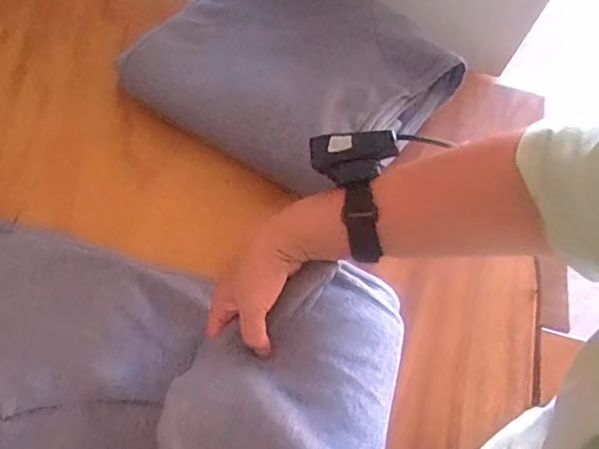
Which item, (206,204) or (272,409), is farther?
(206,204)

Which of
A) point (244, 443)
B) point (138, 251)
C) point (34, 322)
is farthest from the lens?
point (138, 251)

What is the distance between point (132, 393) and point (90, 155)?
0.26m

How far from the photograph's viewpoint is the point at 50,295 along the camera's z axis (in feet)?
1.66

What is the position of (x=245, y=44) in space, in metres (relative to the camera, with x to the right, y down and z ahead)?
(-0.061, -0.203, 0.609)

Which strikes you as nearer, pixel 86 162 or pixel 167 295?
pixel 167 295

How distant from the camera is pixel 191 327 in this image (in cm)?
50.7

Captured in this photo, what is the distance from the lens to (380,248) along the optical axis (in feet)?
1.41

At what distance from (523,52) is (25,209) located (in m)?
0.69

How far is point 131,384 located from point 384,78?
414mm

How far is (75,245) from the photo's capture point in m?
0.53

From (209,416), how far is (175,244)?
0.22 metres

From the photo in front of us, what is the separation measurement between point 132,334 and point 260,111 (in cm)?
26.0

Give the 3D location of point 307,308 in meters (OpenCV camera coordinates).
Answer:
(0.006, 0.070, 0.464)

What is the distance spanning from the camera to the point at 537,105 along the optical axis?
69.1 centimetres

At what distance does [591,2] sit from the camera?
69.4 cm

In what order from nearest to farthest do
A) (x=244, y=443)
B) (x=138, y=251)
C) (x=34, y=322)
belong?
(x=244, y=443), (x=34, y=322), (x=138, y=251)

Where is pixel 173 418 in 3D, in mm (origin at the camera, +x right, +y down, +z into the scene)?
(-95, 146, 414)

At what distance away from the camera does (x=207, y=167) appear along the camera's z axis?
1.988 feet

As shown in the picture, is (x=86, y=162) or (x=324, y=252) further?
(x=86, y=162)

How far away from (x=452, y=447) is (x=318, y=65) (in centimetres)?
41.2

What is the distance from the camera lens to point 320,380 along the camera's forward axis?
44.7 cm

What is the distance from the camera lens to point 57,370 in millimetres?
481
